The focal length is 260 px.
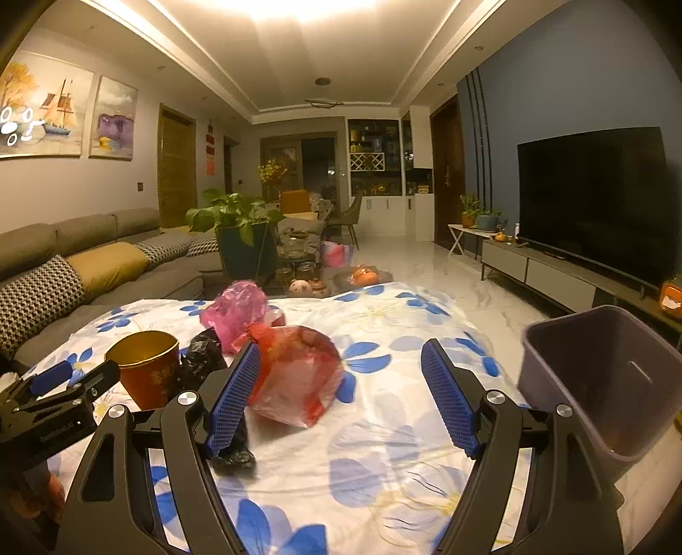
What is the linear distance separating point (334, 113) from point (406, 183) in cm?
194.1

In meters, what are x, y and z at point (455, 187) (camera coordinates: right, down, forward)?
(1.703, -1.366, 3.458)

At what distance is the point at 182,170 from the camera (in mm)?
2811

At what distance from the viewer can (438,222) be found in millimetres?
4211

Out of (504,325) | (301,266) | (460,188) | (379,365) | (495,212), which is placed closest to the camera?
(379,365)

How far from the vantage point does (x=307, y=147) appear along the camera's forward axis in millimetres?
4689

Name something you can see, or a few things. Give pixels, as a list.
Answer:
- grey plastic bin [605, 380]

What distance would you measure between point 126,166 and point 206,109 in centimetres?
208.3

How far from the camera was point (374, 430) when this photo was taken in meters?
0.189

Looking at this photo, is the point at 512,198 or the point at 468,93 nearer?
the point at 512,198

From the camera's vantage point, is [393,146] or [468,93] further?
[393,146]

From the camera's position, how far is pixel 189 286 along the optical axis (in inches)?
55.50

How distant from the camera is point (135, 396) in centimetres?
17.4

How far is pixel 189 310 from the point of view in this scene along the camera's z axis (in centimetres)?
46.7

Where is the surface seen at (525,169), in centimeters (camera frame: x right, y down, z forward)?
(154.0, -92.0, 165.4)

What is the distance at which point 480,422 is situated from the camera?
0.066 m

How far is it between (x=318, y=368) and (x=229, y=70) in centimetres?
385.9

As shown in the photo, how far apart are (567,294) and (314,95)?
450.4 cm
